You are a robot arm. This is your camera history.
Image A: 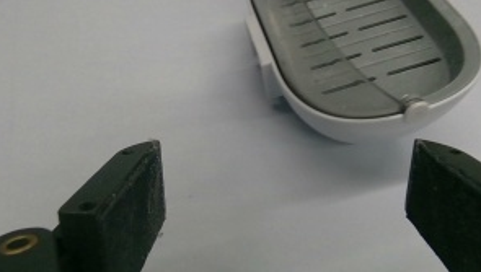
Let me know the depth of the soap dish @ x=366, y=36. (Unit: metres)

0.176

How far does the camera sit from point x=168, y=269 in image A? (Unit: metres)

0.135

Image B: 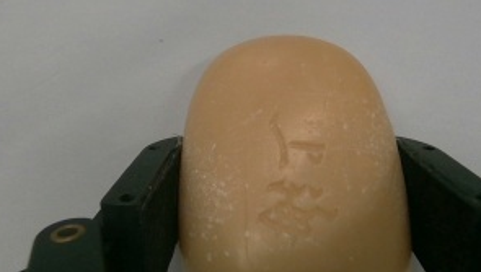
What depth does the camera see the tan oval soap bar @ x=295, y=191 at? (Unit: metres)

0.070

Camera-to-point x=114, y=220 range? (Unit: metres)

0.066

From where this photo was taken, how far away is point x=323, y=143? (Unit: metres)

0.075

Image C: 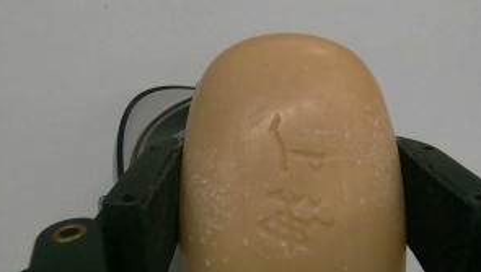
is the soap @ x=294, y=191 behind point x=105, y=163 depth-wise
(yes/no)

No

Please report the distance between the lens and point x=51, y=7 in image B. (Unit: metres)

0.134

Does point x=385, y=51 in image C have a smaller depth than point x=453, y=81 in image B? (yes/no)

No

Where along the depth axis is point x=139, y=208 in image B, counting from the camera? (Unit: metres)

0.065

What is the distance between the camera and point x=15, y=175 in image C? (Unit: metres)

0.180

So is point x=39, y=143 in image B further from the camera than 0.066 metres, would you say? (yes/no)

Yes

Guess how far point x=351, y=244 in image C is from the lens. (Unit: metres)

0.070

